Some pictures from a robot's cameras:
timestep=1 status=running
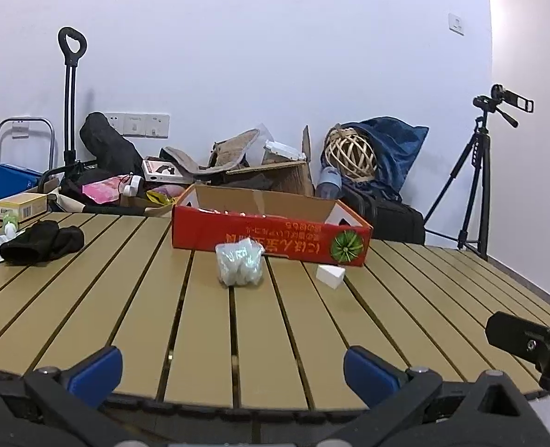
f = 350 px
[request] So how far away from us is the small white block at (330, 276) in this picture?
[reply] From the viewpoint of this photo, the small white block at (330, 276) is 50.1 cm away.
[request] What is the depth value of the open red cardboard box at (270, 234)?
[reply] Measured from the camera, the open red cardboard box at (270, 234) is 56.0 cm away.
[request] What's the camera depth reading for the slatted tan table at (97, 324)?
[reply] Looking through the camera, the slatted tan table at (97, 324) is about 30.9 cm away.
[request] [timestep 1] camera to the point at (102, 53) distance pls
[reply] Looking through the camera, the point at (102, 53) is about 111.7 cm away.
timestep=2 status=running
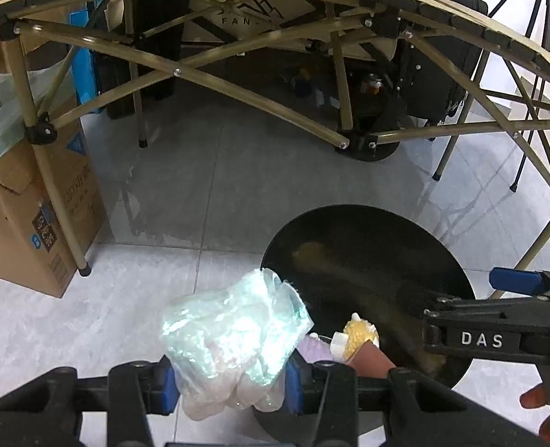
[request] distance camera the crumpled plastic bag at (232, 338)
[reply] The crumpled plastic bag at (232, 338) appears at a camera distance of 11.8 cm.
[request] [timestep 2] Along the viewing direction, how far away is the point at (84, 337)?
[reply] Looking through the camera, the point at (84, 337) is about 49.0 cm away.
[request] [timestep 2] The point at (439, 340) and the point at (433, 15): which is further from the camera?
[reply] Comparing the point at (433, 15) and the point at (439, 340), the more distant object is the point at (433, 15).
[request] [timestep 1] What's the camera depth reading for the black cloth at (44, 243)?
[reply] The camera sees the black cloth at (44, 243) at a depth of 42.4 cm.
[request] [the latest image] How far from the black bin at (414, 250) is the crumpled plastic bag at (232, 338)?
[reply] Between the crumpled plastic bag at (232, 338) and the black bin at (414, 250), the distance is 30.7 cm.
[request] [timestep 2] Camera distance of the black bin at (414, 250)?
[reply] Looking through the camera, the black bin at (414, 250) is about 37.2 cm away.
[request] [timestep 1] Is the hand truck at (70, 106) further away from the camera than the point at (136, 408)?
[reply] yes
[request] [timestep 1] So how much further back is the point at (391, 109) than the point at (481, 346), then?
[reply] The depth gap between the point at (481, 346) and the farther point at (391, 109) is 96.0 cm.
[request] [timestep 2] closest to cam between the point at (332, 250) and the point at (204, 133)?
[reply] Of the point at (332, 250) and the point at (204, 133), the shallower in depth is the point at (332, 250).
